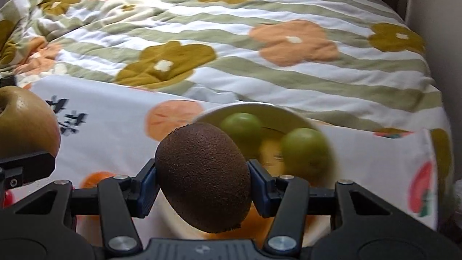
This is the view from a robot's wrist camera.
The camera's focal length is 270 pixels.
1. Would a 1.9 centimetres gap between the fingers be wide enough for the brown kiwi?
no
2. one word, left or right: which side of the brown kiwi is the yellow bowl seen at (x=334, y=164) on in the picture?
right
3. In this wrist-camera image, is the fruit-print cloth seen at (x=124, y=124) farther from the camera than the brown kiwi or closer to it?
farther
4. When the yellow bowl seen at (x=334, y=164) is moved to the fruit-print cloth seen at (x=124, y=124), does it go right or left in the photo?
left
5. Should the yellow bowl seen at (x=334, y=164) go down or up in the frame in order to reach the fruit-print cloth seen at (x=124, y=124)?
up
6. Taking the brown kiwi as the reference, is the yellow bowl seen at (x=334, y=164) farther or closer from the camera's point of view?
farther
